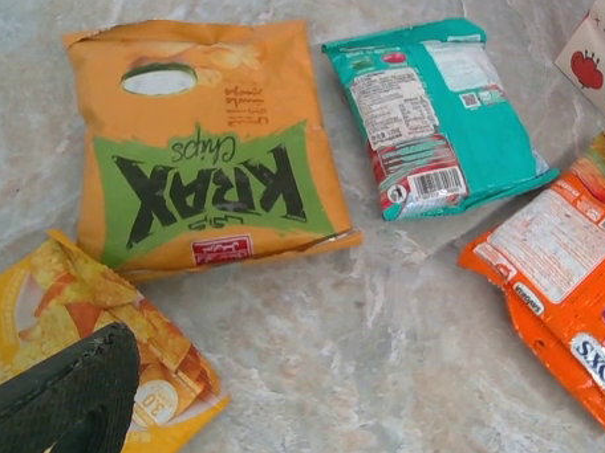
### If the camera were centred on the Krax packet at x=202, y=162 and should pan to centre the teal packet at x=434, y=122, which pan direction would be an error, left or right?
left

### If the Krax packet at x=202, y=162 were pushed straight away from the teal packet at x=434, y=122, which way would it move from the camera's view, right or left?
left

